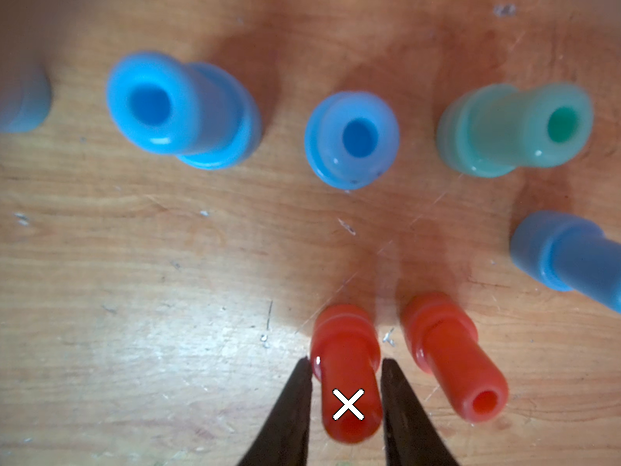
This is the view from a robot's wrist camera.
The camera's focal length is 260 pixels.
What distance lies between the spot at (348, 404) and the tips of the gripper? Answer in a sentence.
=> Measured from the fingertips, the spot at (348, 404) is 2.2 cm away.
